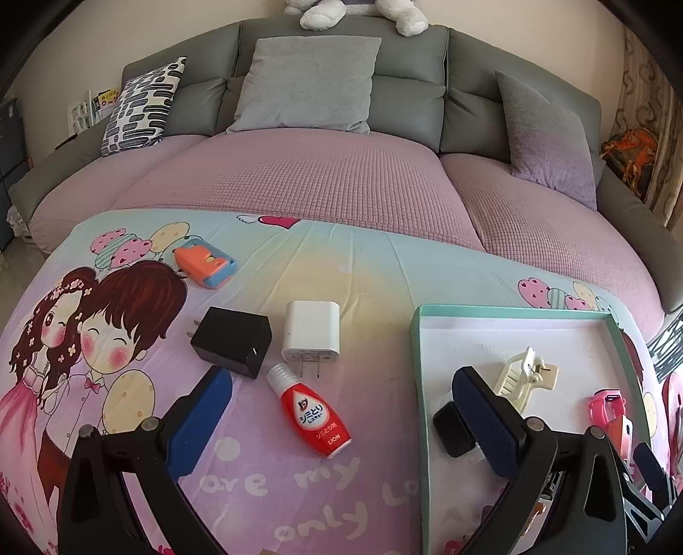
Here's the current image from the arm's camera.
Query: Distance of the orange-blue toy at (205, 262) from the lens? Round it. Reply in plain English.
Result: Roughly 23 cm.
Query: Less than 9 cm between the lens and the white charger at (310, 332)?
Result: no
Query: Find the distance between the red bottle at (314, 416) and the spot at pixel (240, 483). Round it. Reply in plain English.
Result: roughly 7 cm
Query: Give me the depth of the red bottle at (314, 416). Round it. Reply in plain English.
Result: About 15 cm from the camera.
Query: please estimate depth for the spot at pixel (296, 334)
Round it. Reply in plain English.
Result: Around 18 cm.
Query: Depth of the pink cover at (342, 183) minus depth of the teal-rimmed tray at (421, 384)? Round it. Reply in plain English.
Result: The gap is 24 cm.
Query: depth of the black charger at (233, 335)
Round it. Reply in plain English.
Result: About 17 cm from the camera.
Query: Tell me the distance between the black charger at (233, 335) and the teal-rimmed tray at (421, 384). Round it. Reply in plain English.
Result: Estimated: 13 cm.
